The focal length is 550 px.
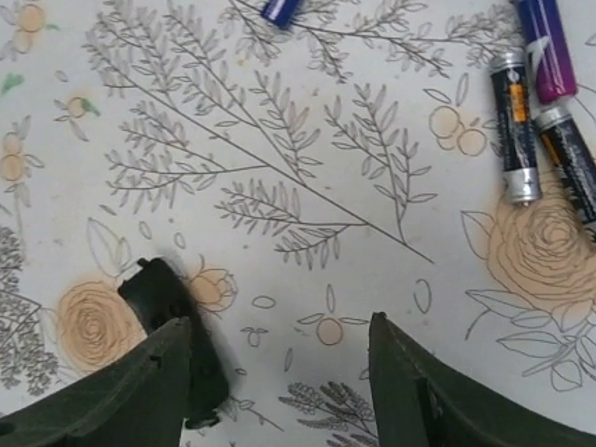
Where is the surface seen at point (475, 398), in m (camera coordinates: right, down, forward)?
(0.030, 0.029, 0.090)

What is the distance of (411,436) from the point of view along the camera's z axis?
0.320 feet

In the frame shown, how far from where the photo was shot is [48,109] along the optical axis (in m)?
0.221

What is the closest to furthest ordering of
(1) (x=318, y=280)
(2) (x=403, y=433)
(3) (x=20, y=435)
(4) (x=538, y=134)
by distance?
(3) (x=20, y=435) → (2) (x=403, y=433) → (4) (x=538, y=134) → (1) (x=318, y=280)

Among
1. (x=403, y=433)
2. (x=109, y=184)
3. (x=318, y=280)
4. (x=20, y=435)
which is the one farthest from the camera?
(x=109, y=184)

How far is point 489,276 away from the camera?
0.549 feet

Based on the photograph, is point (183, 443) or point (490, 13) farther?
point (183, 443)

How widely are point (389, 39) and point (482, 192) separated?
0.056m

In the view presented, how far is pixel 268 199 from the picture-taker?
7.51 inches

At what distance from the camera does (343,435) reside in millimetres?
183

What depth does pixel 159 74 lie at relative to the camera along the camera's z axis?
0.668ft

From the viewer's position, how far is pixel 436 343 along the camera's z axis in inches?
6.80

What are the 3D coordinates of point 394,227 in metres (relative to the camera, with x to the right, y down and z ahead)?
(0.031, 0.002, 0.177)

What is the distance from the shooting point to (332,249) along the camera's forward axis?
7.22 inches

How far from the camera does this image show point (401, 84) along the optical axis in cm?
17.6

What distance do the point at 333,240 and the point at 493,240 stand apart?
5.0 centimetres

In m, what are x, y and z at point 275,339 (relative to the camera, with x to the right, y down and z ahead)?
(-0.008, 0.041, 0.190)

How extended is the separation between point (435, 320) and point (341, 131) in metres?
0.068

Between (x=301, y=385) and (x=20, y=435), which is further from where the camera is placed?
(x=301, y=385)

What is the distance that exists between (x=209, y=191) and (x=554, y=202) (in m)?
0.113

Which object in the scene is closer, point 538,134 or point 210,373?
point 538,134

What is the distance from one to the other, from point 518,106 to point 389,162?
41 mm
